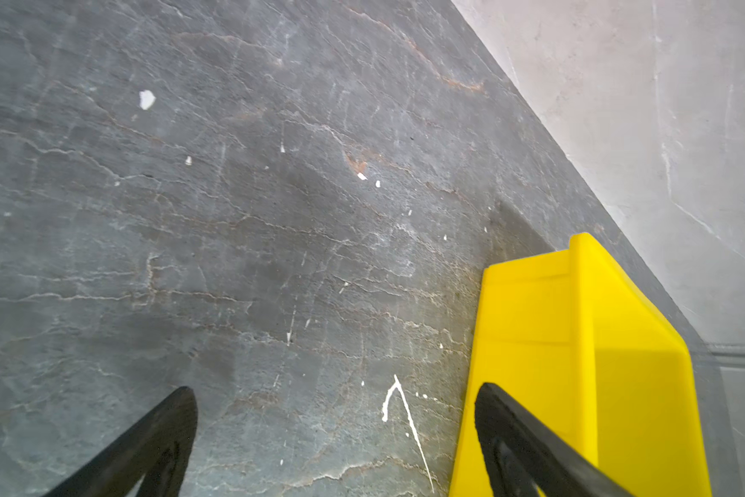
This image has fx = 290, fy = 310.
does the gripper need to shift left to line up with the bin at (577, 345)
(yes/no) No
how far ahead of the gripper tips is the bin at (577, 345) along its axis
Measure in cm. 5.8 centimetres
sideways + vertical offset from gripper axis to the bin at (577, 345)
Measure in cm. Right by 13.7 centimetres and down by 3.1 centimetres
